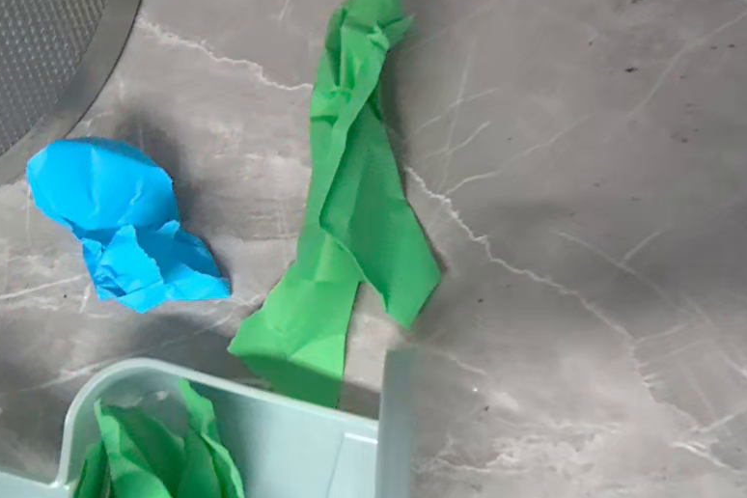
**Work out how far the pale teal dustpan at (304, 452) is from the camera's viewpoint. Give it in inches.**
9.3 in

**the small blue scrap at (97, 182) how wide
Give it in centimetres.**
3.8 cm

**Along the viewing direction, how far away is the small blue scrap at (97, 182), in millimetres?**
237 mm

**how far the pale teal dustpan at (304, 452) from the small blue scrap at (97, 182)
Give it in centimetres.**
11.9 cm

